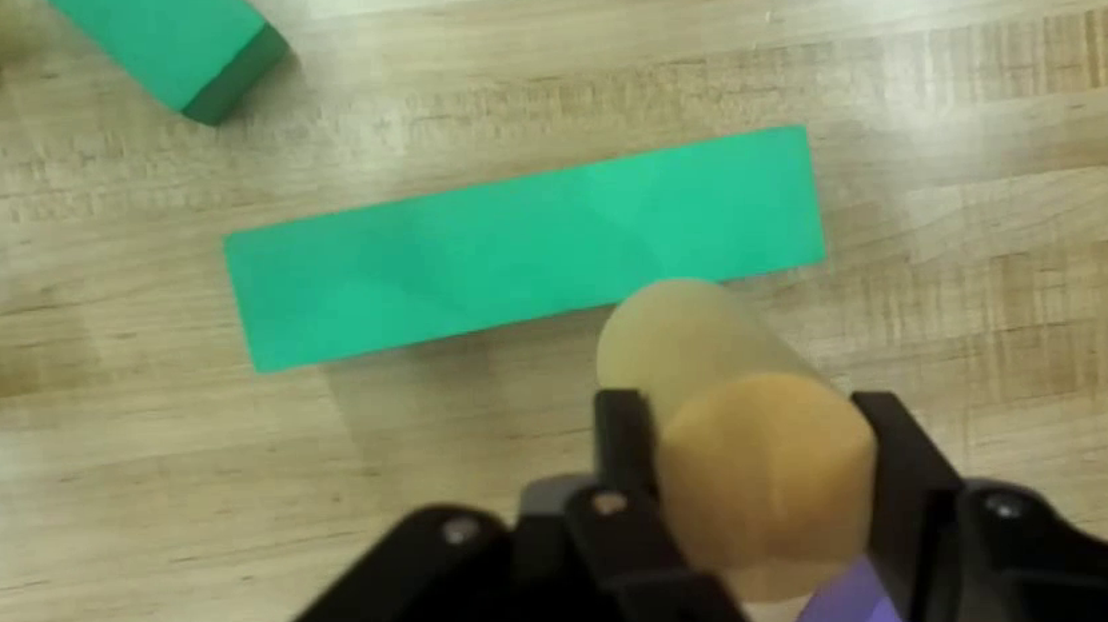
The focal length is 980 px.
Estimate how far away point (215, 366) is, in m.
0.321
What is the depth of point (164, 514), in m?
0.326
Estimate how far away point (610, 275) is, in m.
0.251
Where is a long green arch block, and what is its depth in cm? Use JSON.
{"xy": [387, 275], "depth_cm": 24.7}
